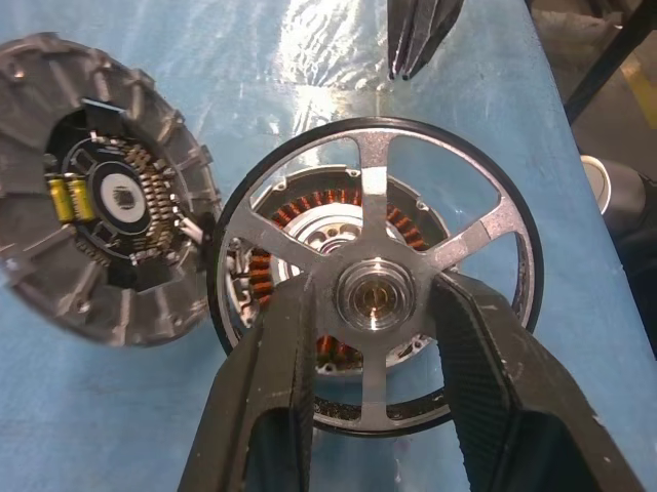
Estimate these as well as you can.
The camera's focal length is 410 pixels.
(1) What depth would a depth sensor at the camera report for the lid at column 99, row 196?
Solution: The distance from the camera to the lid at column 99, row 196 is 0.114 meters.
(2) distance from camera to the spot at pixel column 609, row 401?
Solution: Judging by eye, the spot at pixel column 609, row 401 is 0.180 meters from the camera.
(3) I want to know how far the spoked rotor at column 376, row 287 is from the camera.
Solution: Seen from the camera, the spoked rotor at column 376, row 287 lies at a depth of 0.093 meters.
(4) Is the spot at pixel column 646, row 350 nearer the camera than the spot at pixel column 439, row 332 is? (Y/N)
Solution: N.
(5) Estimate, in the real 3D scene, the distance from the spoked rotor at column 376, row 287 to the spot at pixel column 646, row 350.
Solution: The spot at pixel column 646, row 350 lies at a distance from the spoked rotor at column 376, row 287 of about 0.181 meters.
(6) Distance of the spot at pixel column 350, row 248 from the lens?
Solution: The camera depth at the spot at pixel column 350, row 248 is 0.093 meters.
